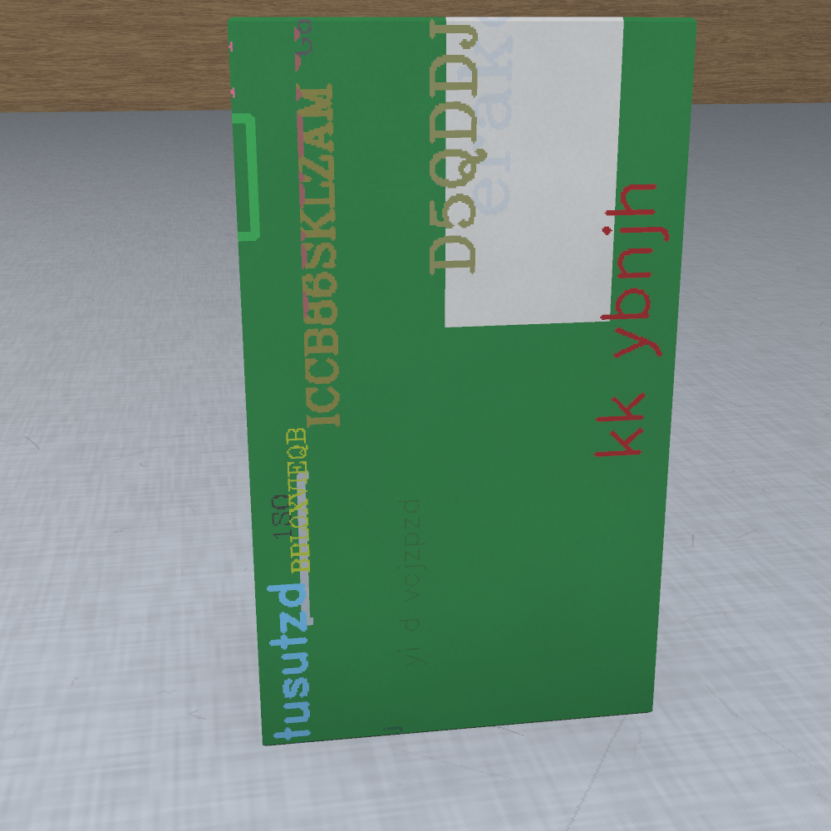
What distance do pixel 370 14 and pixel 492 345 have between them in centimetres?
322.7

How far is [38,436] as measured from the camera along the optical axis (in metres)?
0.481

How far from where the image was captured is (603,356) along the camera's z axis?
24.9 centimetres

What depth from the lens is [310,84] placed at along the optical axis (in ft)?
0.734

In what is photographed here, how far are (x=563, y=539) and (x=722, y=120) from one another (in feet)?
8.514

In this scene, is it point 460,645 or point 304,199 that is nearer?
point 304,199

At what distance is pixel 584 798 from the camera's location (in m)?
0.246

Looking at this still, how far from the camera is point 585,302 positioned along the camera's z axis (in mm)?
245

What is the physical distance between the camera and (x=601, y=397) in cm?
25.2

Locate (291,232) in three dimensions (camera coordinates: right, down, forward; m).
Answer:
(-0.025, -0.036, 0.231)

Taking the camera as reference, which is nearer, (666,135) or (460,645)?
(666,135)

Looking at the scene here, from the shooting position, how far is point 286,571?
0.829 feet

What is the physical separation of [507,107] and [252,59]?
1.98 inches

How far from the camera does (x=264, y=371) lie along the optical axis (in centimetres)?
23.9

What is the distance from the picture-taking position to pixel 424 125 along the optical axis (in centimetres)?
22.9

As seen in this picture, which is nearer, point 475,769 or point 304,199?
point 304,199

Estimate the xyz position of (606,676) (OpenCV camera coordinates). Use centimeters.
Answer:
(4.5, 6.1, 27.3)

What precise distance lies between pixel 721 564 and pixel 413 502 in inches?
5.69

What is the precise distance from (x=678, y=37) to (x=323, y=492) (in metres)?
0.117

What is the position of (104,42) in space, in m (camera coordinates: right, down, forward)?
(-0.844, -1.010, 3.165)

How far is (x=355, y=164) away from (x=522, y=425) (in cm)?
6.6
